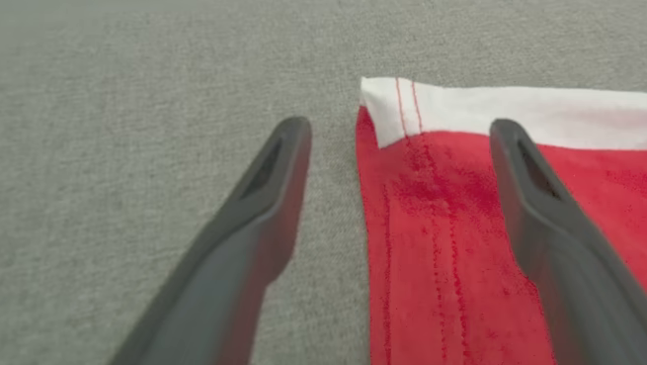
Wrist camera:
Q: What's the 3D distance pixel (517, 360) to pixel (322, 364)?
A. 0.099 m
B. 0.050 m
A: B
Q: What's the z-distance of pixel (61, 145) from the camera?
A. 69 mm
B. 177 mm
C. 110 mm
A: B
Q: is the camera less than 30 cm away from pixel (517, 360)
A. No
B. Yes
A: B
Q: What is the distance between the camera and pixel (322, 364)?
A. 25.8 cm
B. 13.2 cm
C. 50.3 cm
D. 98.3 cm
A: B
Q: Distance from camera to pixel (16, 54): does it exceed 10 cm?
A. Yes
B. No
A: A
